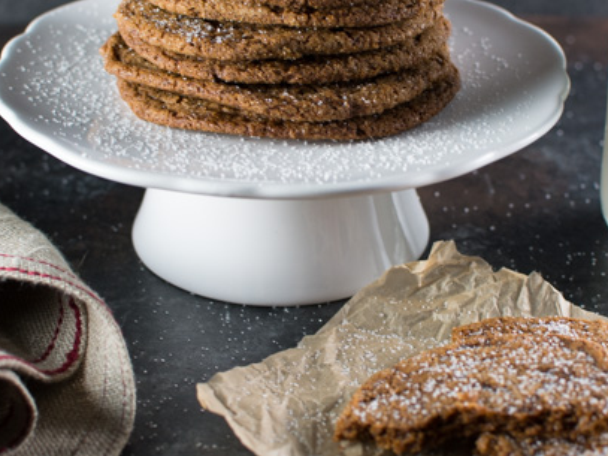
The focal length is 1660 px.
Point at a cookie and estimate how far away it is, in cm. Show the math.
Pixel: (280, 94)
Edges: (106, 68), (444, 74)
Apparent span = √((444 − 106)² + (74 − 68)²) = 338 px
Actual span ≈ 11.5 cm
Distance = focal length × actual span ÷ apparent span = 1660 × 11.5 ÷ 338 = 56.5 cm
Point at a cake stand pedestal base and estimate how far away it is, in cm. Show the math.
Pixel: (278, 242)
Edges: (135, 245), (427, 239)
Apparent span = √((427 − 135)² + (245 − 239)²) = 292 px
Actual span ≈ 10.5 cm
Distance = focal length × actual span ÷ apparent span = 1660 × 10.5 ÷ 292 = 59.7 cm
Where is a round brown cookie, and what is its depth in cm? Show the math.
Pixel: (289, 129)
Edges: (136, 114), (453, 96)
Apparent span = √((453 − 136)² + (114 − 96)²) = 318 px
Actual span ≈ 10.9 cm
Distance = focal length × actual span ÷ apparent span = 1660 × 10.9 ÷ 318 = 56.9 cm
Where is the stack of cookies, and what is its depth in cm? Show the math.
Pixel: (287, 20)
Edges: (120, 26), (442, 14)
Apparent span = √((442 − 120)² + (26 − 14)²) = 322 px
Actual span ≈ 11.0 cm
Distance = focal length × actual span ÷ apparent span = 1660 × 11.0 ÷ 322 = 56.7 cm
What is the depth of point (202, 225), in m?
0.592
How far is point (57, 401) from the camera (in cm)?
52.9
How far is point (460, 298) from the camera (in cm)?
57.5
